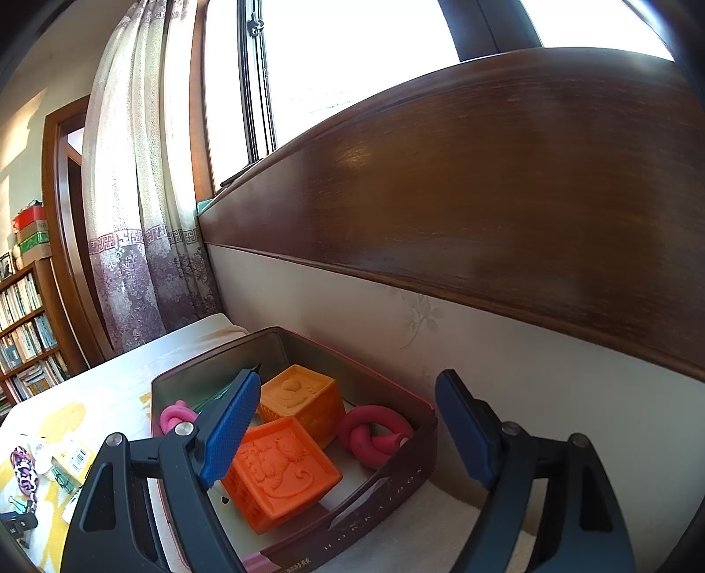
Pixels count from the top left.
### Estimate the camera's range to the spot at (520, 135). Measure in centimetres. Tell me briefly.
Around 6.9cm.

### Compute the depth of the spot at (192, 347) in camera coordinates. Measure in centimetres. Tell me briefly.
It's 43.4cm away.

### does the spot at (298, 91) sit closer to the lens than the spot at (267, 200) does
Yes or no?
No.

